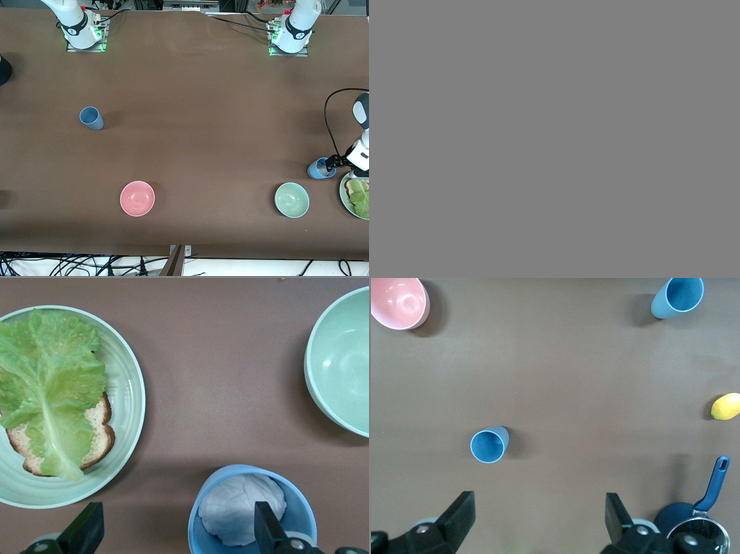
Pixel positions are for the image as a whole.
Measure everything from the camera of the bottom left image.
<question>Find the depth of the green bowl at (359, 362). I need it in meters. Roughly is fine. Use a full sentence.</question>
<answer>The green bowl at (359, 362) is at a depth of 0.25m.</answer>
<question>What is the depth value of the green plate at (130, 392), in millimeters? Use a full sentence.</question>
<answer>The camera is separated from the green plate at (130, 392) by 266mm.</answer>
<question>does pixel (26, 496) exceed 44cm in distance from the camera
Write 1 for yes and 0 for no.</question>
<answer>0</answer>
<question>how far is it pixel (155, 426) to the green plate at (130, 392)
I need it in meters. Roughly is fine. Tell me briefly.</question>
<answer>Straight-line distance, pixel (155, 426) to the green plate at (130, 392): 0.04m.</answer>
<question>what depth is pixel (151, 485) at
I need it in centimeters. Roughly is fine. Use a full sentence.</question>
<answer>Pixel (151, 485) sits 27cm from the camera.</answer>
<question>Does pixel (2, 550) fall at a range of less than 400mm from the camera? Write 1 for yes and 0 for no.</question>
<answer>1</answer>
